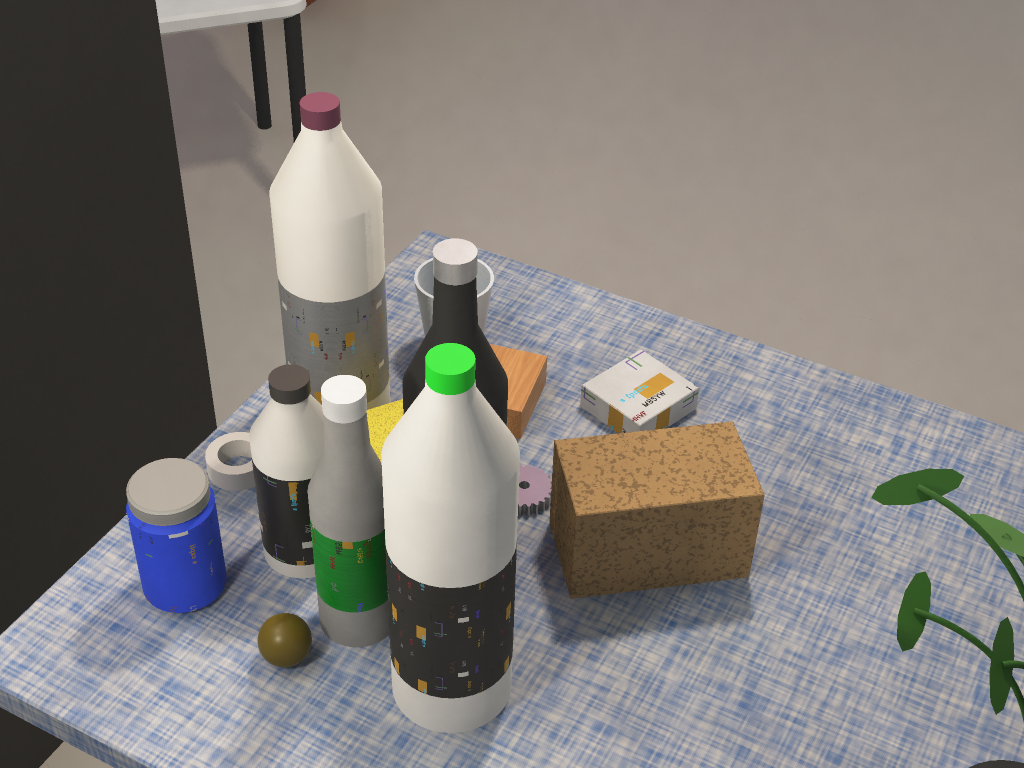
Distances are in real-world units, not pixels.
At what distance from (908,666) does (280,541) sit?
19.13 inches

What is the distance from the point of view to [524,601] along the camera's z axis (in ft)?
3.782

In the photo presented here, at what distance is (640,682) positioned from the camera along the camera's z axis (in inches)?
43.15

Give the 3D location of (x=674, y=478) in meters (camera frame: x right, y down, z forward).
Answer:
(0.124, 0.072, 1.126)

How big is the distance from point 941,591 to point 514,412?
0.380 meters

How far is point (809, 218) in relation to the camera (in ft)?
9.153

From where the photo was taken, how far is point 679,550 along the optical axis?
1.140 meters

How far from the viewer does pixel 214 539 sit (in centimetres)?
110.8

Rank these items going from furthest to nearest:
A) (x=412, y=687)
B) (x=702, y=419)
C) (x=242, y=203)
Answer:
(x=242, y=203)
(x=702, y=419)
(x=412, y=687)

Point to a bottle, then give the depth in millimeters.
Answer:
(451, 549), 933 millimeters

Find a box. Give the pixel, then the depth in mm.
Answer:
[654,509], 1105 mm

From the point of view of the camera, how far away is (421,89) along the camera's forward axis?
3122mm

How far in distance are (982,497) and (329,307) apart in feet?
1.870

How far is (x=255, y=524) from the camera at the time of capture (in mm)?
1209

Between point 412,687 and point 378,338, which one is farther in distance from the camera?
point 378,338

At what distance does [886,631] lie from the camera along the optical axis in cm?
113.8

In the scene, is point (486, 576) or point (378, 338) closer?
point (486, 576)

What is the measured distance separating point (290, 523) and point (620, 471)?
25.4cm

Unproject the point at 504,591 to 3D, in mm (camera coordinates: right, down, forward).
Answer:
(-5, 138, 988)
